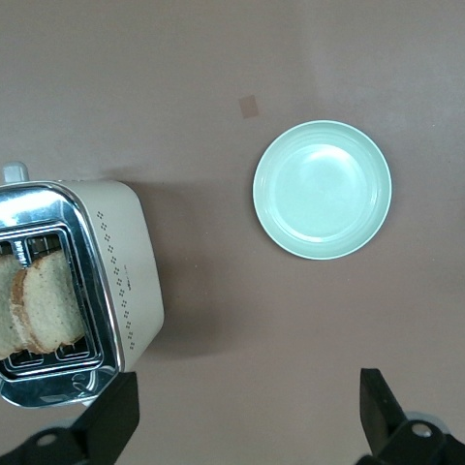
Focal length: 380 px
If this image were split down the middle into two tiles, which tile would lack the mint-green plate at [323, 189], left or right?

Left.

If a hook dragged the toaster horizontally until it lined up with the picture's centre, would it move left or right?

Right.

